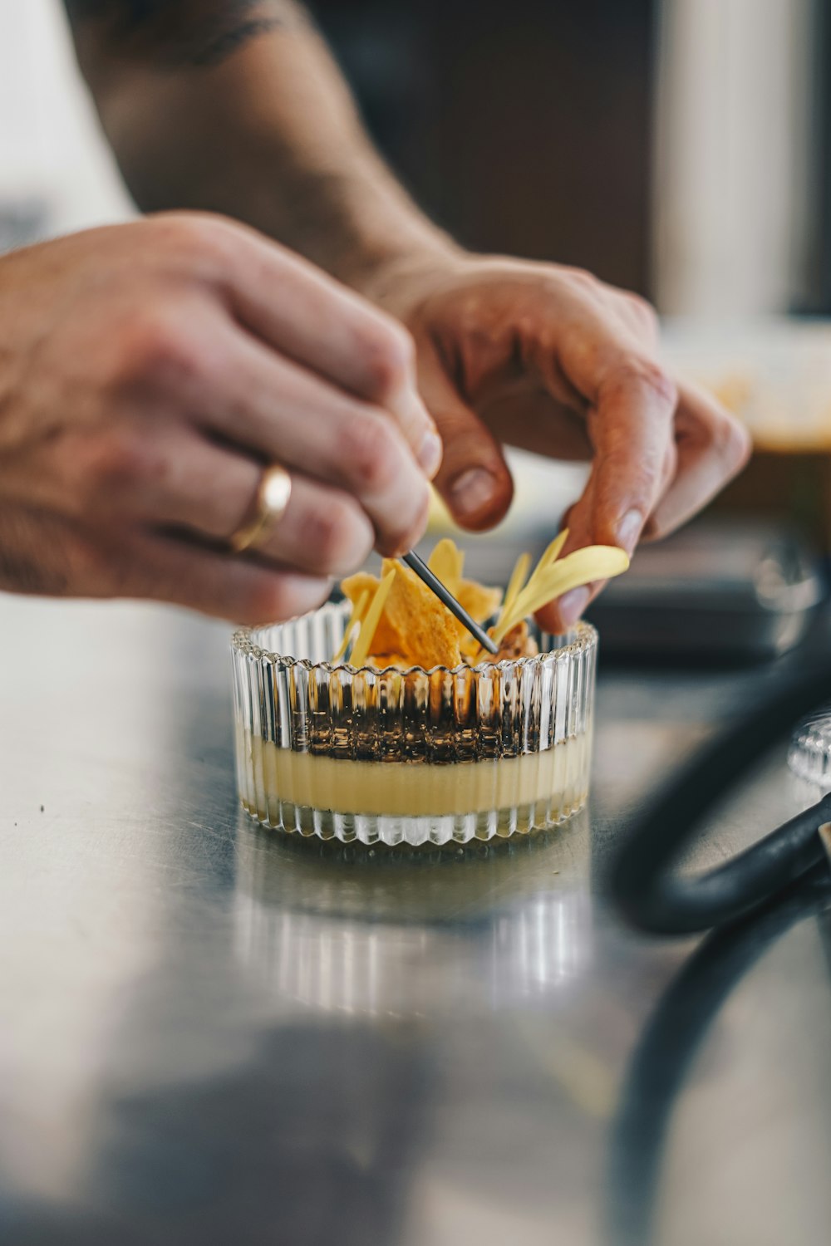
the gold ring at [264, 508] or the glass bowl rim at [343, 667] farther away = the glass bowl rim
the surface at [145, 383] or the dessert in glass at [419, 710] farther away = the dessert in glass at [419, 710]
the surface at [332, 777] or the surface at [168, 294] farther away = the surface at [332, 777]
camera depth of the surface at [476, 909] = 43.8 centimeters
